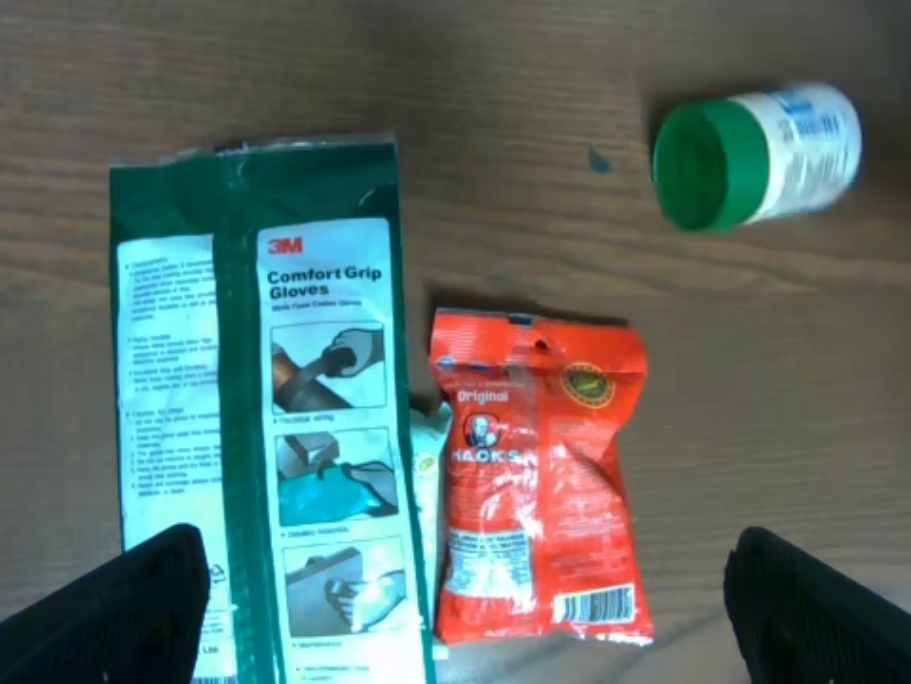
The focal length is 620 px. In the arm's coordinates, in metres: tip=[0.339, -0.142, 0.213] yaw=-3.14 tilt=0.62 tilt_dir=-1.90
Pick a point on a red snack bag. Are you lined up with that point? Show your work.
Red snack bag: pixel (541, 379)
Spot straight below the gripper: (367, 469)
Error right in the picture ≈ 0.083 m
Error up in the picture ≈ 0.043 m
Picture right, in the arm's axes = (cos(yaw), sin(yaw)) = (cos(-3.14), sin(-3.14)) = (-1.000, -0.002)
Picture up, in the arm's axes = (-sin(yaw), cos(yaw)) = (0.002, -1.000)
Move = error right * picture right + error up * picture up = 0.083 * (-1.000, -0.002) + 0.043 * (0.002, -1.000) = (-0.083, -0.043) m
Goal = tip + move = (0.339, -0.142) + (-0.083, -0.043) = (0.256, -0.185) m
Distance to move = sqrt((-0.083)^2 + (-0.043)^2) = 0.093 m
Lined up (within 0.02 m)? 0.093 >= 0.02, so no
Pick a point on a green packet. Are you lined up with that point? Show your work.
Green packet: pixel (255, 227)
Spot straight below the gripper: (367, 469)
Error right in the picture ≈ -0.054 m
Error up in the picture ≈ 0.109 m
Picture right, in the arm's axes = (cos(yaw), sin(yaw)) = (cos(-3.14), sin(-3.14)) = (-1.000, -0.002)
Picture up, in the arm's axes = (-sin(yaw), cos(yaw)) = (0.002, -1.000)
Move = error right * picture right + error up * picture up = -0.054 * (-1.000, -0.002) + 0.109 * (0.002, -1.000) = (0.054, -0.109) m
Goal = tip + move = (0.339, -0.142) + (0.054, -0.109) = (0.393, -0.251) m
Distance to move = sqrt(0.054^2 + (-0.109)^2) = 0.122 m
Lined up (within 0.02 m)? 0.122 >= 0.02, so no
